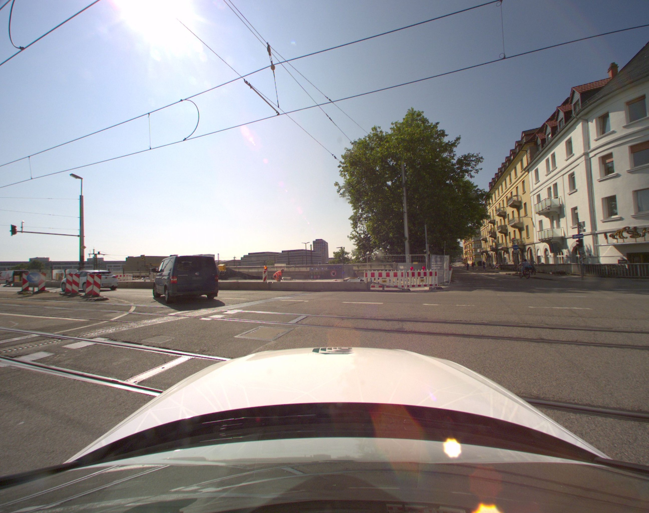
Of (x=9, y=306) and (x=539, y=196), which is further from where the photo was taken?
(x=539, y=196)

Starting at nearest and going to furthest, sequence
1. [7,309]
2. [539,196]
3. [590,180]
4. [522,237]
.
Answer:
[7,309]
[590,180]
[539,196]
[522,237]

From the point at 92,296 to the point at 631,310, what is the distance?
20868 mm

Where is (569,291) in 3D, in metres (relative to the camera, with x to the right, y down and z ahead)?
(10.94, 1.63, 11.05)

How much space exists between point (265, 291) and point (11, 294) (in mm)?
15413

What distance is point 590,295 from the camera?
9.38 meters

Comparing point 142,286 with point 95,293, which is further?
point 142,286

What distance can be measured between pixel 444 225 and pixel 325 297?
15.9 metres

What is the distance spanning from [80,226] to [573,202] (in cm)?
5243

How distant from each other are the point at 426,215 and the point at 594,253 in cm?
1540

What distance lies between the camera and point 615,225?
764 inches

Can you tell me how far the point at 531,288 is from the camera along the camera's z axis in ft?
41.4

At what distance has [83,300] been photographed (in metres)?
11.2

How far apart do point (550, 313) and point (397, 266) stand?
15.6m

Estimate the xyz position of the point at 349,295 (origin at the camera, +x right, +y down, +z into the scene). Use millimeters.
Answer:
(937, 1819, 11147)

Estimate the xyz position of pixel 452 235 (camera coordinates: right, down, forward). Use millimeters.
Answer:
(12314, -1914, 24144)

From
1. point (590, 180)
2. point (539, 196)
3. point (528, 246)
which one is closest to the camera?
point (590, 180)

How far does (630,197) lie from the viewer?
1850 cm

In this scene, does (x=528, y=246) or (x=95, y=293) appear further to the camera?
(x=528, y=246)

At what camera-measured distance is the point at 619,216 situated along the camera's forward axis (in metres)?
19.1

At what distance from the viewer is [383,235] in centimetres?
2383

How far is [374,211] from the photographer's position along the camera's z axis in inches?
898

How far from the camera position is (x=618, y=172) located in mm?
19074
